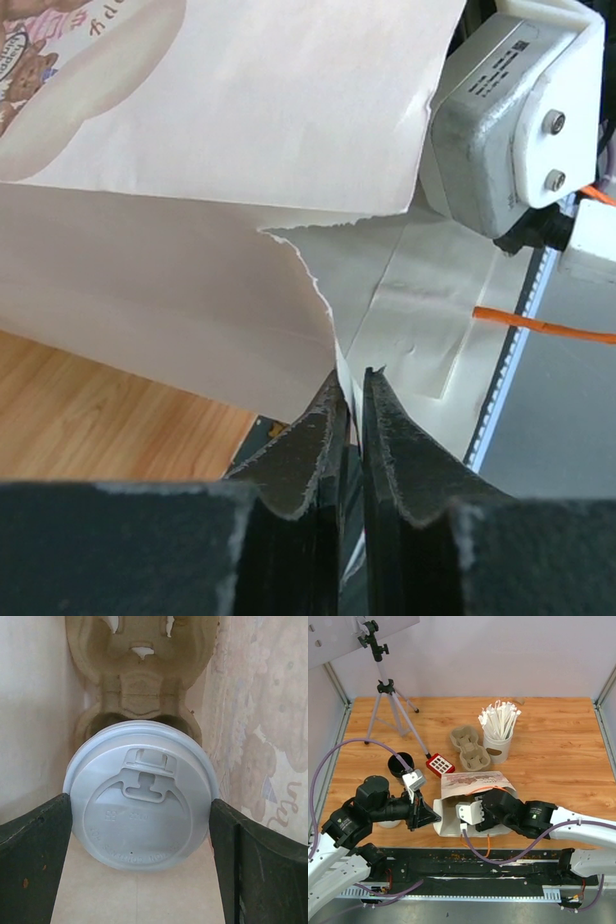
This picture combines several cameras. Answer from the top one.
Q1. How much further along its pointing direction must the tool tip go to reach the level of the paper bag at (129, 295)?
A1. 2.2 centimeters

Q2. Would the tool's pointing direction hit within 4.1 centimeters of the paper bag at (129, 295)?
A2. nope

